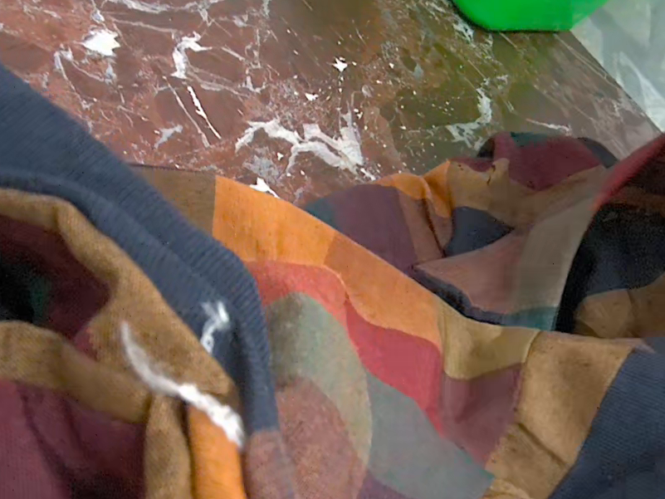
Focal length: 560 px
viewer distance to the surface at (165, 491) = 7.0 cm
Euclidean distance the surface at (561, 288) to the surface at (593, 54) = 54.6 cm
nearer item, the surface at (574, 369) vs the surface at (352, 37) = the surface at (574, 369)
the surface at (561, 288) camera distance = 25.3 cm
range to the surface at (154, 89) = 27.2 cm
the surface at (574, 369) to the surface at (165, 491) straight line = 17.5 cm
